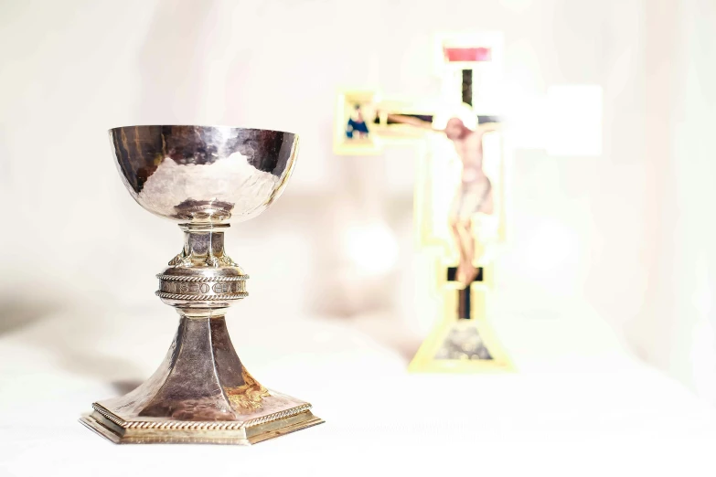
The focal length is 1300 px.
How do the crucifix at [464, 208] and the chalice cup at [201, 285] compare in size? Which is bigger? the crucifix
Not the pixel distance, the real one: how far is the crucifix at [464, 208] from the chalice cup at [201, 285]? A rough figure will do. 25 centimetres
